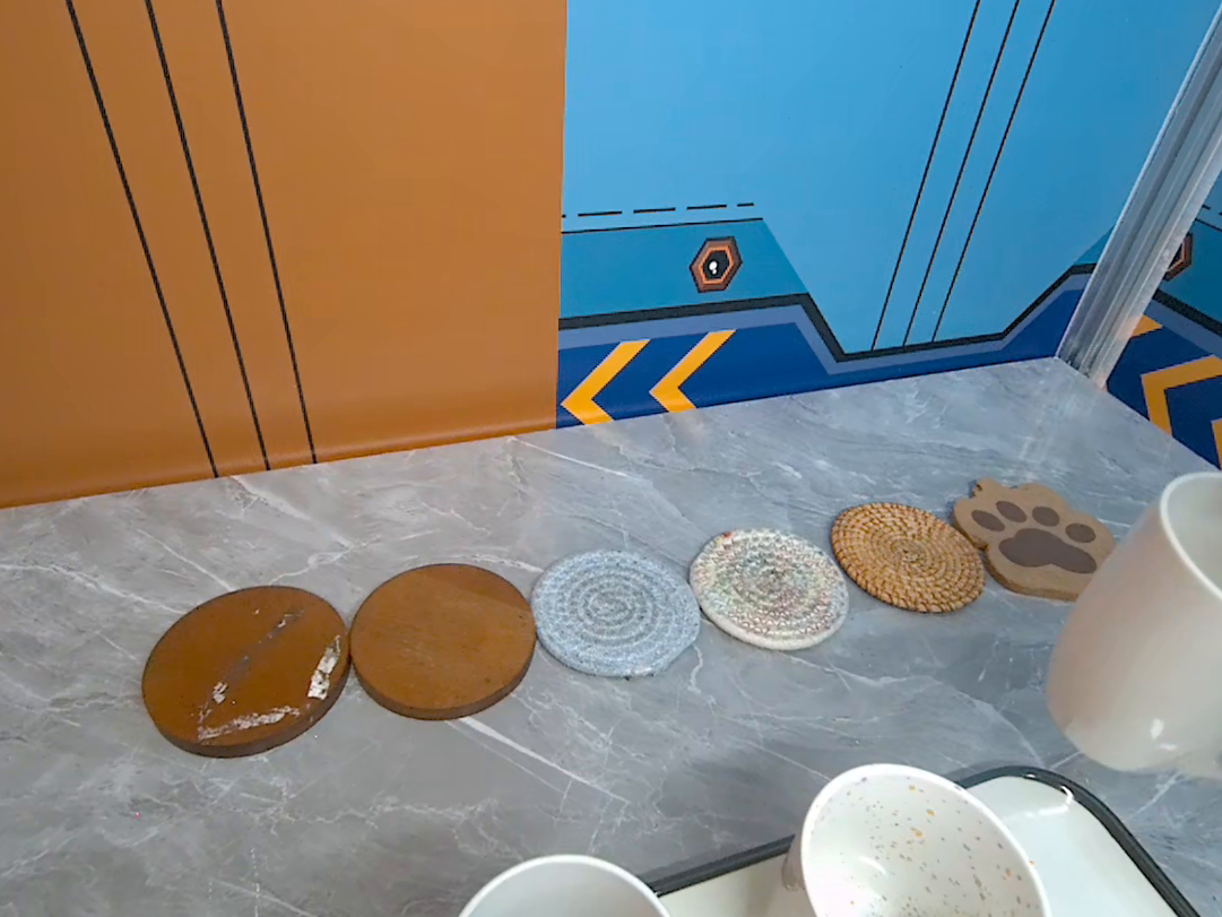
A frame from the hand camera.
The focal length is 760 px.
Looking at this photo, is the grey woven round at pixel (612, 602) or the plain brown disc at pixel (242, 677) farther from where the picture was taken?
The grey woven round.

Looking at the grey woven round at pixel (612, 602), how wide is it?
4.1 inches.

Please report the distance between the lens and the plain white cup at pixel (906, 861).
13.2 inches.

